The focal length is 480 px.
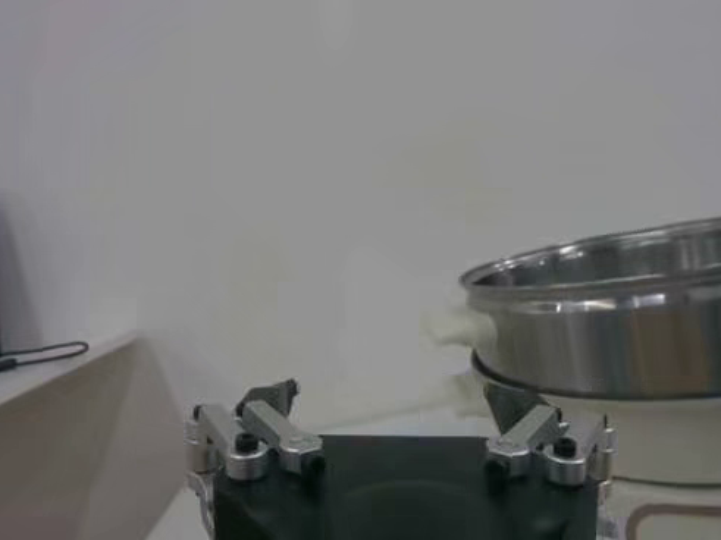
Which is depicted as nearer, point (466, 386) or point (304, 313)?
point (466, 386)

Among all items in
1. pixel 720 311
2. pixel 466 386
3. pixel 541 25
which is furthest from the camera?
pixel 541 25

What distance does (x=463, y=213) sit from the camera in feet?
2.262

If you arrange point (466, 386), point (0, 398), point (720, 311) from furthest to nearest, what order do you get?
point (0, 398)
point (466, 386)
point (720, 311)

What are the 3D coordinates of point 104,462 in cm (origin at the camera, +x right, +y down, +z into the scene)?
(-39.4, 29.7, 74.9)

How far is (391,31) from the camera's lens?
2.213 ft

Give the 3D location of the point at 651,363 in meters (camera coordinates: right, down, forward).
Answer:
(0.175, 0.056, 0.283)

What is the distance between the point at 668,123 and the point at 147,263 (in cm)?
77.4

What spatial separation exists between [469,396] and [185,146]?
1.770 feet

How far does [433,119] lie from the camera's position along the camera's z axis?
2.234ft

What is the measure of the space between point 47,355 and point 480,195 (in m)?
0.602

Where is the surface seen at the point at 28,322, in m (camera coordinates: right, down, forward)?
(-0.498, 0.078, 0.733)

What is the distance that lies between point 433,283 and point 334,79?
12.72 inches

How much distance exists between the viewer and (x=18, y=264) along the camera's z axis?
72.7cm

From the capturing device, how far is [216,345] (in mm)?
723

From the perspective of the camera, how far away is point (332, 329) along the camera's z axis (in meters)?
0.713

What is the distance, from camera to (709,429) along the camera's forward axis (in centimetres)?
27.3

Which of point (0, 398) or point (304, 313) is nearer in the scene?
point (0, 398)

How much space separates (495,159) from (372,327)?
30.0cm

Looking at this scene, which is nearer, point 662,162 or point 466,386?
point 466,386

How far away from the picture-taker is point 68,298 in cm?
72.7

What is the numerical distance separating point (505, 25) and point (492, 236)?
294 mm

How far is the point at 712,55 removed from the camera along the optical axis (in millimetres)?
651
